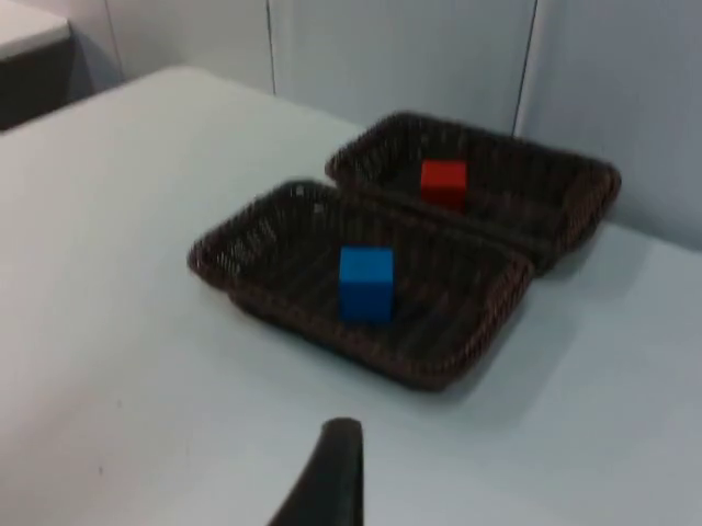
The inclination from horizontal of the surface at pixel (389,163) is 70 deg.
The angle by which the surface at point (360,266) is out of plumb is 90 deg.
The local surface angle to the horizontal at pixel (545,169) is 73 deg.
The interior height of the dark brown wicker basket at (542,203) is 57 mm.
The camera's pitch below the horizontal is 38 deg.
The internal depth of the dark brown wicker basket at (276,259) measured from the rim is 48 mm.
